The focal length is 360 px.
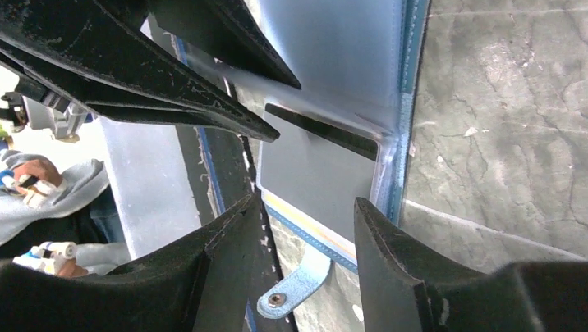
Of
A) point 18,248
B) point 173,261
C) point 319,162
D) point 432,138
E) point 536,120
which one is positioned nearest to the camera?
point 173,261

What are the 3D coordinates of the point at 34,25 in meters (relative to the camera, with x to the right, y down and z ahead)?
(-0.060, -0.033, 0.085)

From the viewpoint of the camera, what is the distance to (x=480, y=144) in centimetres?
12.7

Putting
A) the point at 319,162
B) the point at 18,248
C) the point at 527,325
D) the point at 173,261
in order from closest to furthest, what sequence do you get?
the point at 527,325
the point at 173,261
the point at 319,162
the point at 18,248

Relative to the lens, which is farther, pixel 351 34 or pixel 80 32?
pixel 351 34

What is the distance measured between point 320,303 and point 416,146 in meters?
0.13

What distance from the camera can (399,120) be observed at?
14.9 centimetres

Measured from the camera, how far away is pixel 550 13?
10.1 centimetres

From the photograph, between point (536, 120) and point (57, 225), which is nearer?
point (536, 120)

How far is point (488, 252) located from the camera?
0.13m

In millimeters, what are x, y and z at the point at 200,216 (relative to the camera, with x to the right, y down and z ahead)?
(-90, 49, 354)

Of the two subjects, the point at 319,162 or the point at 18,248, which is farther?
the point at 18,248

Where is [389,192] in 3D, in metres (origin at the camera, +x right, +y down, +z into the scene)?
(0.044, 0.012, 0.160)

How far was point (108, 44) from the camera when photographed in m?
0.10

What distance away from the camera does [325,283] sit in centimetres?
22.3

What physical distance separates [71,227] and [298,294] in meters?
1.05

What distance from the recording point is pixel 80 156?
3.566 feet

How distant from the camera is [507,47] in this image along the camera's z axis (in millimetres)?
113

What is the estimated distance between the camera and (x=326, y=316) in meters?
0.23

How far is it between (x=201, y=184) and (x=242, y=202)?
8.18 inches

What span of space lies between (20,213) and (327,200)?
99.4cm

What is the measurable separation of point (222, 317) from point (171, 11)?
121 mm

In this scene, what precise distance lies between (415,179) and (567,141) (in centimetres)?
6.0
